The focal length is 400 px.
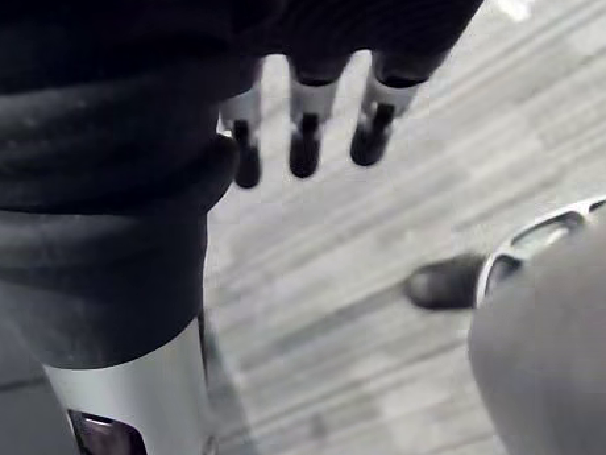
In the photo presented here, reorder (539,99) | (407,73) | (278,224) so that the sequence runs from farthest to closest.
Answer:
(278,224) → (539,99) → (407,73)

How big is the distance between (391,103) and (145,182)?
0.386 feet

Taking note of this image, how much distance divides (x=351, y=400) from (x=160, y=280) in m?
0.579

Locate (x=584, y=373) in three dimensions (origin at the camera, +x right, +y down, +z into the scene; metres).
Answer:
(0.092, 0.048, 0.139)

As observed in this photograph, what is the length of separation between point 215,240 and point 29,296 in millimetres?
653

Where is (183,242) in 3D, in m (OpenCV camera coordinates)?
(-0.020, 0.002, 0.065)

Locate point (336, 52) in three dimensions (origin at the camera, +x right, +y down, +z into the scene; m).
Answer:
(0.009, -0.046, 0.105)

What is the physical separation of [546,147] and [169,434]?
22.21 inches

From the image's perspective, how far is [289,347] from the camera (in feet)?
2.061

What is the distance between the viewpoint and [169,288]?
0.067 m

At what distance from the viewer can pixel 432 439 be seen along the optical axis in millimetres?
540

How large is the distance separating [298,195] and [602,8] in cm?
45.4

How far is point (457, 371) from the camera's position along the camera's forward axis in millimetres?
536

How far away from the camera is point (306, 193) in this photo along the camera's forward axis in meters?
0.639

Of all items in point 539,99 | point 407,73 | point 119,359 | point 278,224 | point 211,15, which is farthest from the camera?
point 278,224

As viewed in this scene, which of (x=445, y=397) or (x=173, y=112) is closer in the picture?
(x=173, y=112)

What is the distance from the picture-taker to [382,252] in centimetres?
58.5

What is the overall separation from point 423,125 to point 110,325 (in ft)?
1.885

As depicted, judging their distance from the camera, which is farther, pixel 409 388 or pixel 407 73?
pixel 409 388

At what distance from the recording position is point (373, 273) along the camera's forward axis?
0.587m

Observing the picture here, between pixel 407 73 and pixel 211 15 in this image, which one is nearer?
pixel 211 15

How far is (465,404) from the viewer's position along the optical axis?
0.529 m

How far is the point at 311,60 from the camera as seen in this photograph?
4.34 inches
